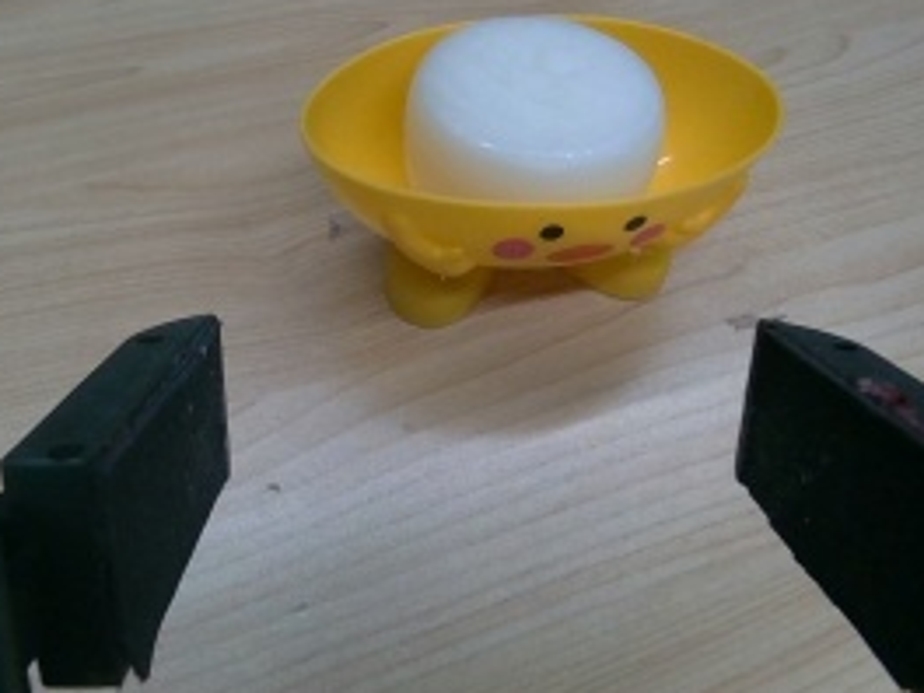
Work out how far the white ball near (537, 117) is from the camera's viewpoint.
18.1 centimeters

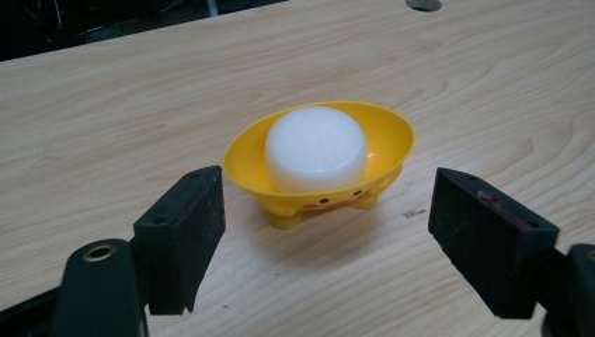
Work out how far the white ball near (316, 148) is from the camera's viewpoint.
18.6 centimeters

